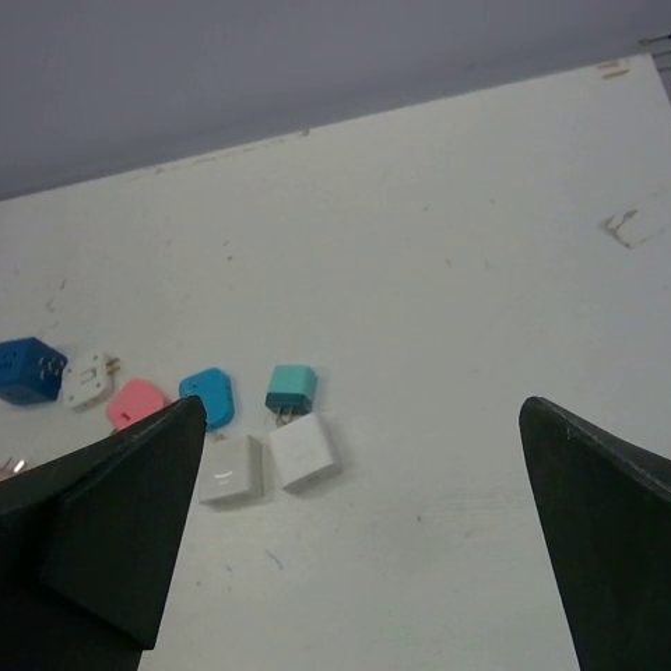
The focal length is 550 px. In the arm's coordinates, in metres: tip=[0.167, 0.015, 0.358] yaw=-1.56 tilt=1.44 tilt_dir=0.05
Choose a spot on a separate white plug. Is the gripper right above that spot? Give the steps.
Separate white plug: pixel (304, 453)
Going straight down, the gripper lands at: (483, 590)
Offset right in the image ≈ -0.145 m
Offset up in the image ≈ 0.116 m
Image right, in the arm's axes = (cos(yaw), sin(yaw)) = (cos(-1.56), sin(-1.56)) = (0.011, -1.000)
Image up, in the arm's axes = (-sin(yaw), cos(yaw)) = (1.000, 0.011)
Move = offset right * image right + offset up * image up = -0.145 * (0.011, -1.000) + 0.116 * (1.000, 0.011) = (0.114, 0.146) m
Target = tip + move = (0.167, 0.015) + (0.114, 0.146) = (0.281, 0.161) m
Length of the move = sqrt(0.114^2 + 0.146^2) = 0.185 m
Lined up (within 0.02 m)? 0.185 >= 0.02, so no
